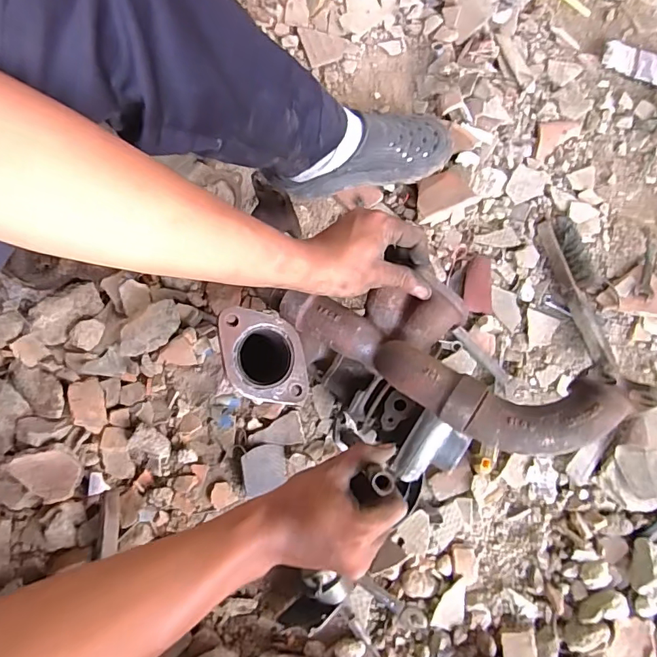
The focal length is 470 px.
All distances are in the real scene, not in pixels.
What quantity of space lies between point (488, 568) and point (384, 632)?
0.15m

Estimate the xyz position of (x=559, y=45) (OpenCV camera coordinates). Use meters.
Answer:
(0.371, -0.456, 0.756)

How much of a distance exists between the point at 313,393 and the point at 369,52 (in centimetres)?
56.6

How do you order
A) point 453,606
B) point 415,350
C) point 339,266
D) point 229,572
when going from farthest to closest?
point 453,606 > point 415,350 > point 339,266 > point 229,572

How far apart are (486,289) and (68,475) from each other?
0.60m

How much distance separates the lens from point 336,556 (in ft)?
1.20

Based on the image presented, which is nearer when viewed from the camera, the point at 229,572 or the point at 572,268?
the point at 229,572

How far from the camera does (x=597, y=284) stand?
65.1cm

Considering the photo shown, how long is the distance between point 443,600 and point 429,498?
0.395ft

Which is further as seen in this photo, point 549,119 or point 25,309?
point 549,119

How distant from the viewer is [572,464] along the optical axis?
584 millimetres

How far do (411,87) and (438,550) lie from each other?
2.229 ft

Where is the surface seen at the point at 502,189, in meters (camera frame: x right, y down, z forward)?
(0.257, -0.206, 0.695)

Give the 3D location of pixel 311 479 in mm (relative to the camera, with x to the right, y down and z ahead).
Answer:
(-14, 126, 391)

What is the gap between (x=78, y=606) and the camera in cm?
28.1

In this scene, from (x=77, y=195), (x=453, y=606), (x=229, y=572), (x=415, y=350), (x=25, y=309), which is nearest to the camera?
(x=77, y=195)

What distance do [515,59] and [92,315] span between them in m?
0.74

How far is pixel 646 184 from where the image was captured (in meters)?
0.70

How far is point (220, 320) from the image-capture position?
0.43 meters

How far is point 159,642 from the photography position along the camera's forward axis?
0.995ft

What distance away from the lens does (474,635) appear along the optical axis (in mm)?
567

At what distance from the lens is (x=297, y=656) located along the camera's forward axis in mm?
561

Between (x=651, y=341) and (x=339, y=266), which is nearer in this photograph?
(x=339, y=266)
